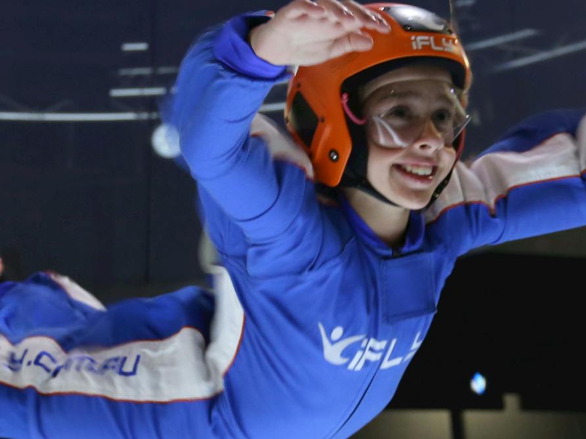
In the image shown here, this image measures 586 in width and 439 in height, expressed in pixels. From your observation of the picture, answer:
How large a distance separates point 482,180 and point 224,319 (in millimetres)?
576

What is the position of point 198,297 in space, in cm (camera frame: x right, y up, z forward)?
(-20, -16, 222)

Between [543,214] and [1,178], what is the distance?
180cm

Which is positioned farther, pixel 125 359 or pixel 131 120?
pixel 131 120

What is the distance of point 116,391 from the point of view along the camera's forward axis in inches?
81.1

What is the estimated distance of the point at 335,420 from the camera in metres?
1.98

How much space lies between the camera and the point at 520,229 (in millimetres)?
2090

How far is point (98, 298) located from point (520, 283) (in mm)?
1291

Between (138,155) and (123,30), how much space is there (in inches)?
17.3

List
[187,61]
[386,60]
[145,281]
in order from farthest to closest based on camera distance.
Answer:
[145,281] > [386,60] > [187,61]

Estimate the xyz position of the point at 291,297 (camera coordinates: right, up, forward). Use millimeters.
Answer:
(-3, -132, 1796)

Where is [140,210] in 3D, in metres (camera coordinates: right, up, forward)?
(-0.46, 0.03, 3.23)

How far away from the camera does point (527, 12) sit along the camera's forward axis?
11.8 feet

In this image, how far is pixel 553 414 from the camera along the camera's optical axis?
3.22 metres

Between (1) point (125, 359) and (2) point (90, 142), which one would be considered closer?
(1) point (125, 359)

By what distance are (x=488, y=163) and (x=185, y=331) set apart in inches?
27.2

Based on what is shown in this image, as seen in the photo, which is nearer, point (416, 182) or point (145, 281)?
point (416, 182)

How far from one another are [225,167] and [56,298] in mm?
972

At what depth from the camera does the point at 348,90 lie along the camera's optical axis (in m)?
1.83

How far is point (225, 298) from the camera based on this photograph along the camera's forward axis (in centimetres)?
202

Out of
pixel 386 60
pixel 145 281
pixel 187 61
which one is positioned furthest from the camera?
pixel 145 281

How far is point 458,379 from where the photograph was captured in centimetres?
320

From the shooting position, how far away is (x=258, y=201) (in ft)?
5.27
